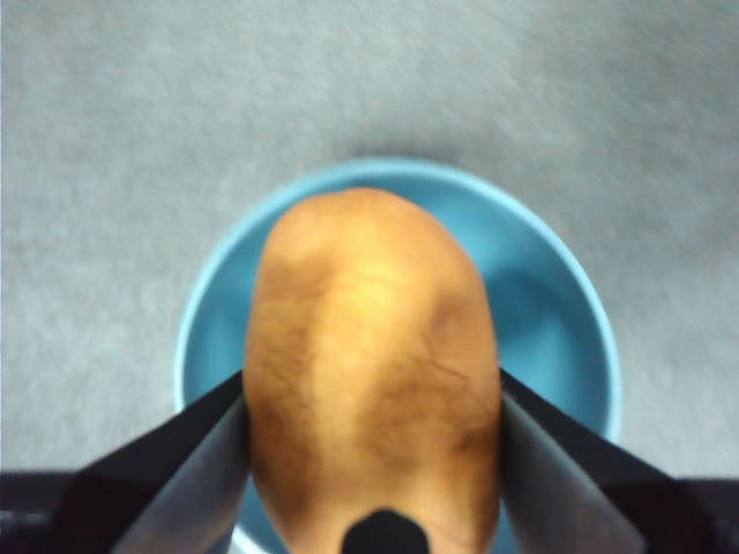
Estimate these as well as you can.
Prompt: What distance is the blue bowl located at (x=555, y=300) from the camera at (centimeters)?
Response: 14.7

Prompt: What depth would a depth sensor at the camera report for the spot at pixel (x=631, y=82) (centimeters)?
Response: 18.9

Prompt: Camera-to-potato located at (x=371, y=358) range (centimeters)?
Response: 8.7

Prompt: Find out if the spot at pixel (x=178, y=492) is farther than 3 cm from the camera
Return a boolean.
Response: True

Prompt: From the camera, how far is the spot at pixel (x=592, y=281) (centimeters)?
Response: 19.1

